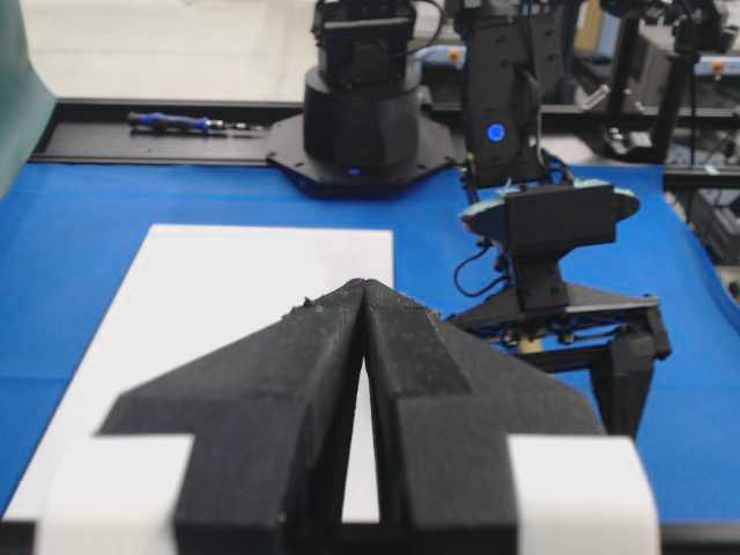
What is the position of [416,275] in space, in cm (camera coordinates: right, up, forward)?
(5.1, -0.2, 63.7)

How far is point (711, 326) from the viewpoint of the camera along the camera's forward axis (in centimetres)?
58.5

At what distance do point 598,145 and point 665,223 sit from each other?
20.2 cm

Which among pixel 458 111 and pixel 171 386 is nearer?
pixel 171 386

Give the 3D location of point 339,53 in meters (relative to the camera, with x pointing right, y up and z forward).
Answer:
(-0.018, 0.215, 0.720)

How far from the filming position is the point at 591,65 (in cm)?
317.6

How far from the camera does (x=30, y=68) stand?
0.87 metres

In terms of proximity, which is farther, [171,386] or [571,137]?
[571,137]

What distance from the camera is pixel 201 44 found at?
347.9cm

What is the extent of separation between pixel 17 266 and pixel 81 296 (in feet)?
0.27

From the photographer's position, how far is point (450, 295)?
0.61 meters

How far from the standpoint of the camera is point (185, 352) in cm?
14.3

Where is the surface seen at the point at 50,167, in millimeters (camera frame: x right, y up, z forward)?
(-335, 116, 801)

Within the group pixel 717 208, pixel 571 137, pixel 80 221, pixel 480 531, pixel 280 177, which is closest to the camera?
pixel 480 531

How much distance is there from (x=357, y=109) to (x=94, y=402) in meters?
0.67

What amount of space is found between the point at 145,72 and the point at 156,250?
2.71 meters

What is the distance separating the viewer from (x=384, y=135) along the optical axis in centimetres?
76.4

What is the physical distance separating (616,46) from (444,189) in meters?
0.33

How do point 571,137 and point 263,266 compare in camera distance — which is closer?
point 263,266

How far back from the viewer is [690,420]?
0.09m

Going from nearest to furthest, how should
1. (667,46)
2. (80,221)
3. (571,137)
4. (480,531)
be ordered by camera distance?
(480,531) → (80,221) → (571,137) → (667,46)

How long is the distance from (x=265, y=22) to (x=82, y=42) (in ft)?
3.00

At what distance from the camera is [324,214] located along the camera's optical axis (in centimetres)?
72.7
